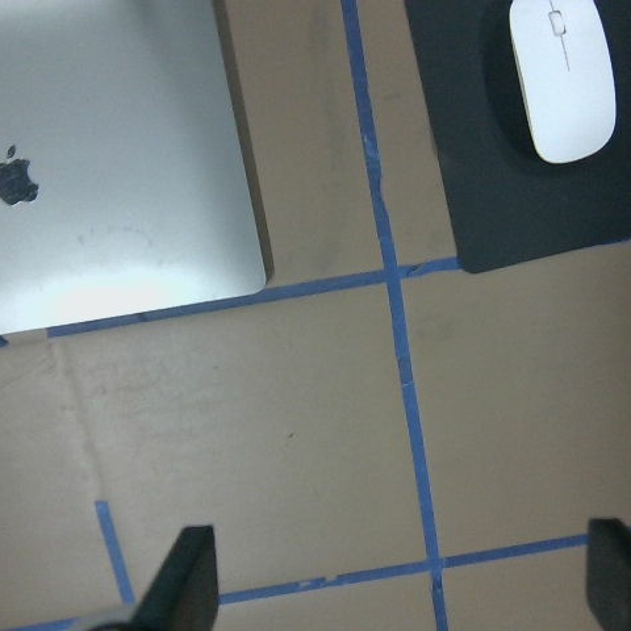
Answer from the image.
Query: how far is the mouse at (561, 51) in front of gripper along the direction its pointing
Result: about 24.5 cm
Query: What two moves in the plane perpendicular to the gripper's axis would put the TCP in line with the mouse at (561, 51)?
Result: 12.0 cm right / 20.4 cm up
